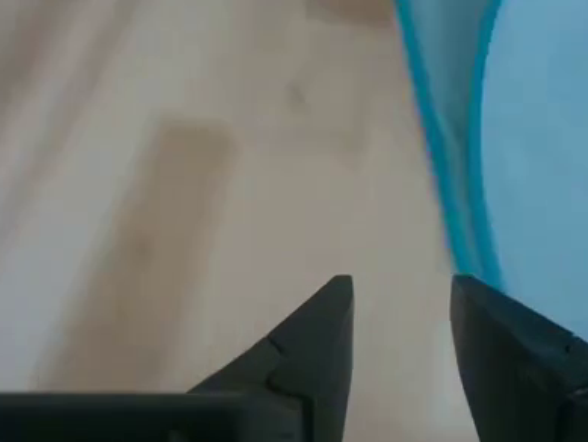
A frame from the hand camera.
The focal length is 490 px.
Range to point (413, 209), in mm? Looks like 198 millimetres.
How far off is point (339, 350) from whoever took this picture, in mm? Roughly 73 millimetres from the viewpoint.
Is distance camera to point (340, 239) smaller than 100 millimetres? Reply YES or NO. NO.
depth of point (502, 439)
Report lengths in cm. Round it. Looks like 7 centimetres.
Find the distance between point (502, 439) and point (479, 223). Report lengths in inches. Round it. Around 5 inches.
